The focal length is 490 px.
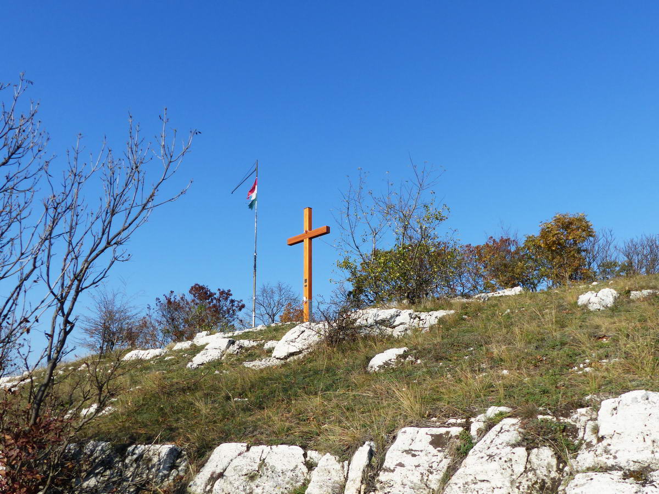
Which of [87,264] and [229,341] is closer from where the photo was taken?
[87,264]

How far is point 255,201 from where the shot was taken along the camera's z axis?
17688 millimetres

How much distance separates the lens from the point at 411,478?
4.48 metres

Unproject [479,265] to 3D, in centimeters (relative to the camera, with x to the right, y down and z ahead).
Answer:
(819, 104, 2672)

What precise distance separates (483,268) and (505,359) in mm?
20739

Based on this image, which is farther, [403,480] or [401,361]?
[401,361]

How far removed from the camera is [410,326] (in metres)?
10.0

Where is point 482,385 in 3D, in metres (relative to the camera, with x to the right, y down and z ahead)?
(1.80, 1.63, 5.75)

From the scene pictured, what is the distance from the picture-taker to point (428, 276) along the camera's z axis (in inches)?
594

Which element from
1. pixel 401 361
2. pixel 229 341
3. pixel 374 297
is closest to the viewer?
pixel 401 361

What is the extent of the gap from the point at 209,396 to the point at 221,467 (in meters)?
2.45

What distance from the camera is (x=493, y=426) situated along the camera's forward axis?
15.6 ft

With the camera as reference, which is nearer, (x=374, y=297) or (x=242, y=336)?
(x=242, y=336)

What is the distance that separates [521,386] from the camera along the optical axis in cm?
555

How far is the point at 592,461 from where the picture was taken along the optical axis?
160 inches

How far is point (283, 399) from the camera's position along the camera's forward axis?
715cm

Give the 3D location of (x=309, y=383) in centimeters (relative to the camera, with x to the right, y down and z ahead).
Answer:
(-31, 214, 764)

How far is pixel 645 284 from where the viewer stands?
407 inches

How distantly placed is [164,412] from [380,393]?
11.0 ft

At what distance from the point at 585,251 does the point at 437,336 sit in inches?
728

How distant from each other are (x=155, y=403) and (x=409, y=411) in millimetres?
4498

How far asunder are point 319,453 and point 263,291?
102 feet

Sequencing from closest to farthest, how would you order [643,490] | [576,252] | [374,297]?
[643,490] < [374,297] < [576,252]
